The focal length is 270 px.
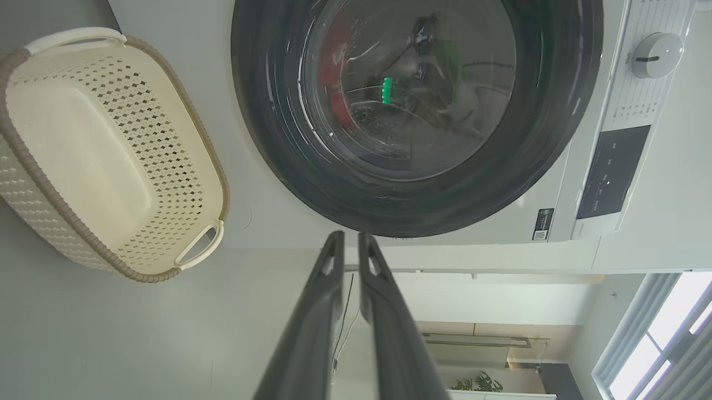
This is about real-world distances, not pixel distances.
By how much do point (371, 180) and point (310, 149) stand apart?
0.370ft

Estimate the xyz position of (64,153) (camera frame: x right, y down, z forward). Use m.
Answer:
(-0.394, -0.082, 0.342)

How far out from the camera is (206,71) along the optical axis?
16.12 inches

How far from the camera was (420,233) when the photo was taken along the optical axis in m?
0.464

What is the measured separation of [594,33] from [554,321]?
4.403 meters

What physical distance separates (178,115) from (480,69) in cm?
44.8

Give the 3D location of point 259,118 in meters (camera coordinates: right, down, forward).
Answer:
(-0.148, -0.144, 0.403)

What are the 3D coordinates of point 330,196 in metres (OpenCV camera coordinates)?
(-0.046, -0.028, 0.448)

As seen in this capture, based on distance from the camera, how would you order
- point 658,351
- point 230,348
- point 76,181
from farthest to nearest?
point 658,351
point 230,348
point 76,181

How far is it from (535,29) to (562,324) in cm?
448.4

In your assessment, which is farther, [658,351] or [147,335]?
[658,351]

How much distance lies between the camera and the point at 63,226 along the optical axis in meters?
0.248

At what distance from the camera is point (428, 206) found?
44.4cm

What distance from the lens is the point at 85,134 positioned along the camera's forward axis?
0.369 meters

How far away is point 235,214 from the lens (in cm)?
55.1

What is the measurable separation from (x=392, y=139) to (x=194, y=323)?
0.545 meters

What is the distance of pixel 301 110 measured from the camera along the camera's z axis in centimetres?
42.0

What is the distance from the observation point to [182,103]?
390mm

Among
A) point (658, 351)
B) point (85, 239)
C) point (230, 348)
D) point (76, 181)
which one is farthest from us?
point (658, 351)

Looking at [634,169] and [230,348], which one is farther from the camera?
[230,348]

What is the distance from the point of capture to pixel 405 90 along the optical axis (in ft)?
1.432

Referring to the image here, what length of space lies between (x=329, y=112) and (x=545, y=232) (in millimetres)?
426

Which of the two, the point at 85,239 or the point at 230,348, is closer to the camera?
the point at 85,239
